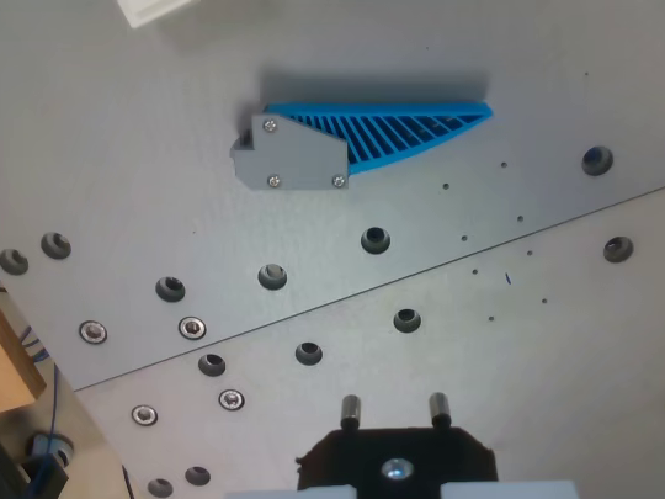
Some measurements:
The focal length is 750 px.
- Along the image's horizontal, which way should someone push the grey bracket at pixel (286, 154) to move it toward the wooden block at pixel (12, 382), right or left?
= left
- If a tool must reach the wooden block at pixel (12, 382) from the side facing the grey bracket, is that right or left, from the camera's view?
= right
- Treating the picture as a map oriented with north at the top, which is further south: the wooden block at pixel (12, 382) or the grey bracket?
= the wooden block
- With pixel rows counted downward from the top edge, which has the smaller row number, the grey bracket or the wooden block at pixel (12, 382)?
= the grey bracket
